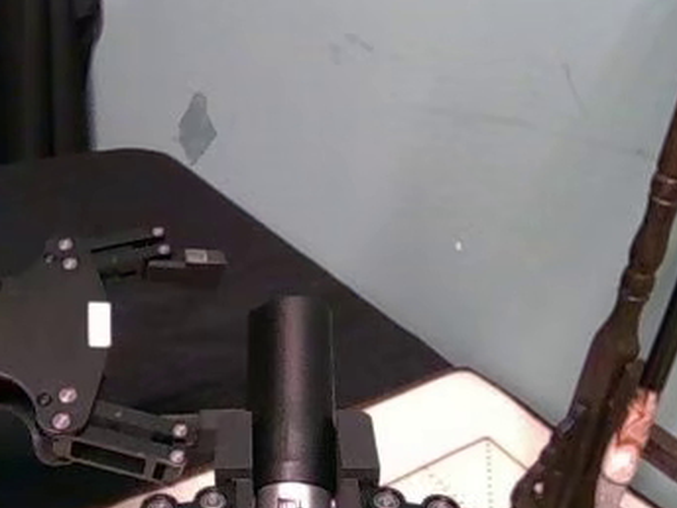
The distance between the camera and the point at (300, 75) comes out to 60.5 centimetres.
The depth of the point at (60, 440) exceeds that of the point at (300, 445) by 10.5 centimetres.
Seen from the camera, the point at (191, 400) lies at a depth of 46.3 centimetres.
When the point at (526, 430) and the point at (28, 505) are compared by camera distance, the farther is the point at (526, 430).
